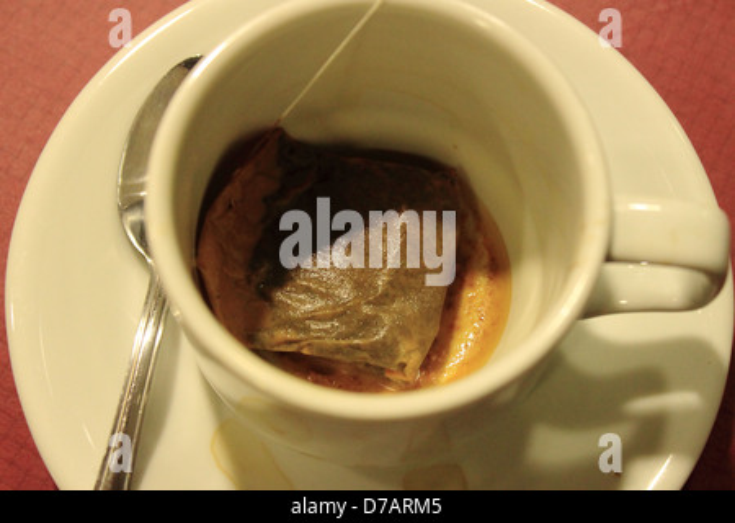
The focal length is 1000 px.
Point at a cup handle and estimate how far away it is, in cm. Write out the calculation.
Pixel: (662, 257)
Edges: (587, 306), (729, 223)
Size in pixels = √((729 - 587)² + (306 - 223)²) = 164 px
True size ≈ 2.9 cm
Distance from the camera = focal length × true size / size in pixels = 1000 × 2.9 / 164 = 17.7 cm
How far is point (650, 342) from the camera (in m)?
0.218
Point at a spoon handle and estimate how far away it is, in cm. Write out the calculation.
Pixel: (134, 394)
Edges: (111, 489), (157, 277)
Size in pixels = √((157 - 111)² + (489 - 277)²) = 217 px
True size ≈ 4.4 cm
Distance from the camera = focal length × true size / size in pixels = 1000 × 4.4 / 217 = 20.3 cm
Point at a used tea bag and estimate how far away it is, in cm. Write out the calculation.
Pixel: (316, 277)
Edges: (208, 211), (443, 296)
Size in pixels = √((443 - 208)² + (296 - 211)²) = 250 px
True size ≈ 5.5 cm
Distance from the camera = focal length × true size / size in pixels = 1000 × 5.5 / 250 = 22.0 cm
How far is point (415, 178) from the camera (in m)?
0.234
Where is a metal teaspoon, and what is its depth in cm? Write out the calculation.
Pixel: (154, 295)
Edges: (121, 487), (180, 62)
Size in pixels = √((180 - 121)² + (487 - 62)²) = 429 px
True size ≈ 9.1 cm
Distance from the camera = focal length × true size / size in pixels = 1000 × 9.1 / 429 = 21.2 cm
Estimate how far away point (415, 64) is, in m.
0.206
